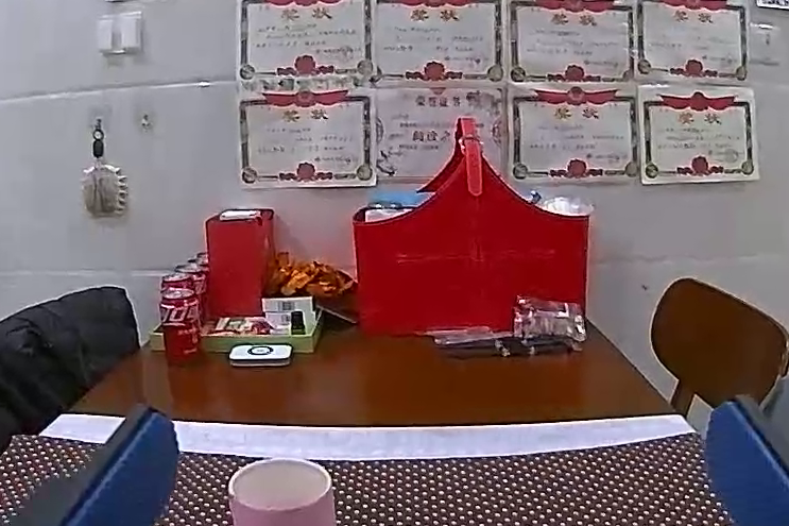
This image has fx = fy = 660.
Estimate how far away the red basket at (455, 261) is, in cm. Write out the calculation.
True span ≈ 40.7 cm
Opposite edges: (353, 230), (587, 221)
Span in the image = sqrt((587 - 353)^2 + (230 - 221)^2) = 234 px
Distance from the camera = focal length * true span / span in the image = 660 * 40.7 / 234 = 114.8 cm
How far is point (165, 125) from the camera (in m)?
1.264
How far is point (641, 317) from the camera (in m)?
1.378
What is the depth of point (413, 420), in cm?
81.7
